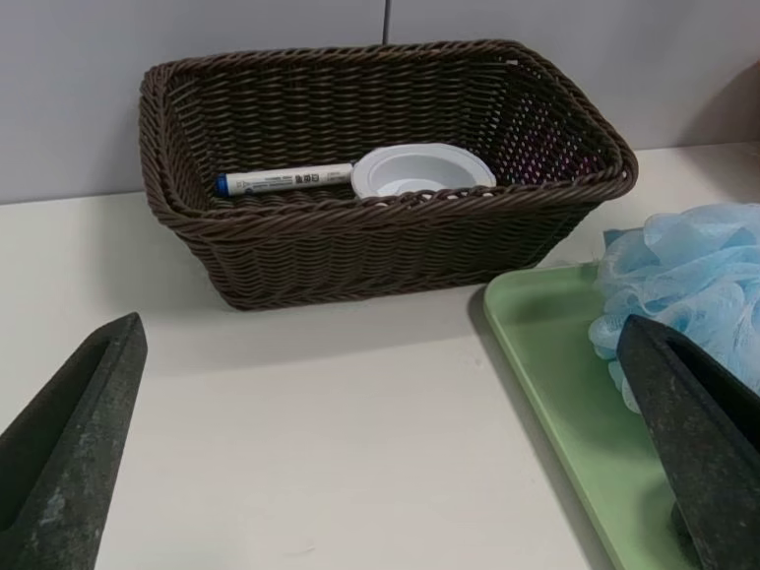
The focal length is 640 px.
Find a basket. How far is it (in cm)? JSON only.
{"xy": [245, 111], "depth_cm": 48.1}
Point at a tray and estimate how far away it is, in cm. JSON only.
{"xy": [542, 303], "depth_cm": 43.5}
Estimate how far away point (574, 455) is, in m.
0.352
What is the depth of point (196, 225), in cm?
34.0
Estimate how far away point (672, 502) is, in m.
0.332
